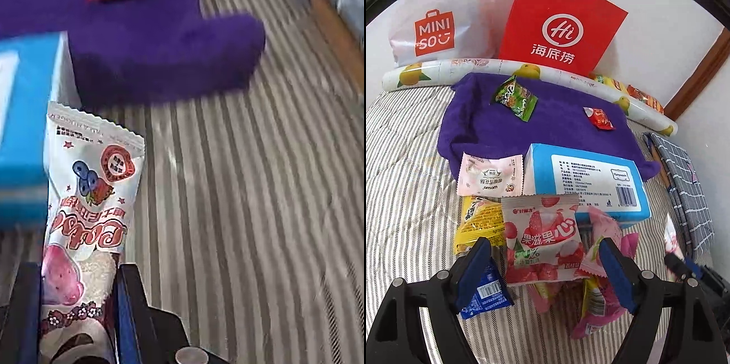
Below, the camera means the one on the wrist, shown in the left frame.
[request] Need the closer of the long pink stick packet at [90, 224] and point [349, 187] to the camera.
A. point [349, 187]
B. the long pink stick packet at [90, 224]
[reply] B
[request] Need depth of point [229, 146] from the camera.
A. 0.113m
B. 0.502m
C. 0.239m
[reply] C
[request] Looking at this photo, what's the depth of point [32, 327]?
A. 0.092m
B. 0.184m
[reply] A
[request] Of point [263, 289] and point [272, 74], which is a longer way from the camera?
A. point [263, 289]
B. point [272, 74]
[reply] B
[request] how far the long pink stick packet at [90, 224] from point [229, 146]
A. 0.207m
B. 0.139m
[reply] B
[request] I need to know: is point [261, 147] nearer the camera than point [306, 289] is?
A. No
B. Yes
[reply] A
